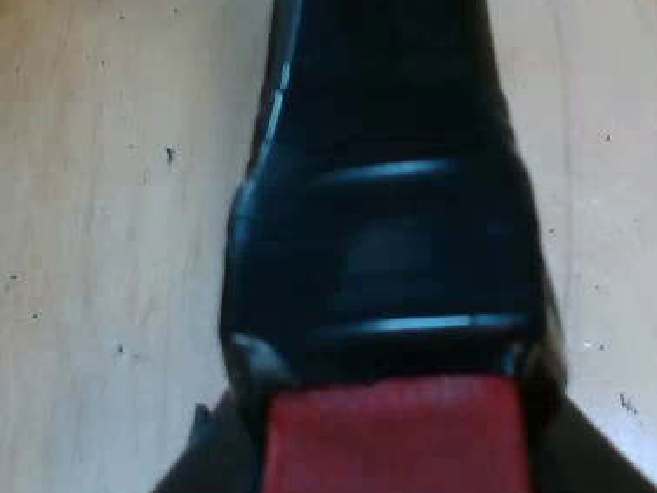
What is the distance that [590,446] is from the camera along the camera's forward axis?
95 mm

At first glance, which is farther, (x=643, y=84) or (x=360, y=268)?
(x=643, y=84)

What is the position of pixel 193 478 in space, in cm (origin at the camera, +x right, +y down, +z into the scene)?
(-1.2, 2.0, 9.1)

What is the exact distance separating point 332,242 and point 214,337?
6.41 inches

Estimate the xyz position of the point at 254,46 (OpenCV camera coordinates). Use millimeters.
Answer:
(-20, -54, 283)

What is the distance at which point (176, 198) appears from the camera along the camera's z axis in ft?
0.887

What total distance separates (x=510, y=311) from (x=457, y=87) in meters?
0.026

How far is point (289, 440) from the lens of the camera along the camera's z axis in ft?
0.298

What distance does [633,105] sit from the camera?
10.33 inches

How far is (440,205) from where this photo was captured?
98 mm

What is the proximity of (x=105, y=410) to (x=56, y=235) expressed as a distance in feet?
0.159

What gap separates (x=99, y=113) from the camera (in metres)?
0.282

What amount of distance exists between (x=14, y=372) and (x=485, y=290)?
0.629 feet

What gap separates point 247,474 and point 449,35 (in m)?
0.050

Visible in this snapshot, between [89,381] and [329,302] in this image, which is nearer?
[329,302]

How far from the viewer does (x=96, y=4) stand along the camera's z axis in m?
0.296

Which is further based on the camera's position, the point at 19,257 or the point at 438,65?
the point at 19,257

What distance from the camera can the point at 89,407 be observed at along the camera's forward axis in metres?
0.254

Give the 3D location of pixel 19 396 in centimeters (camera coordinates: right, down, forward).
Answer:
(-7.4, 3.6, 25.7)

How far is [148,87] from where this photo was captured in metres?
0.283
